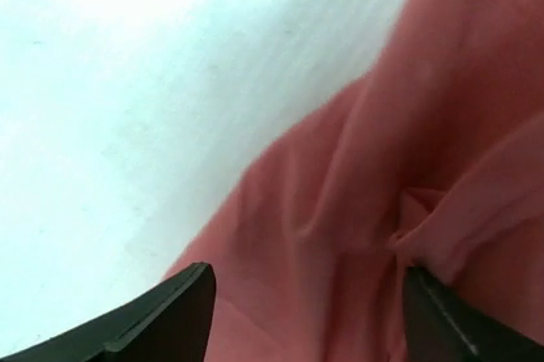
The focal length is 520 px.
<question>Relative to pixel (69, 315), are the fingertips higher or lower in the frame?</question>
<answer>higher</answer>
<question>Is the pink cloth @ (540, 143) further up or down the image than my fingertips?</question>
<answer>up</answer>
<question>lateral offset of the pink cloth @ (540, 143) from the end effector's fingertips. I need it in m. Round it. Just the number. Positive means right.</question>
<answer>0.06</answer>
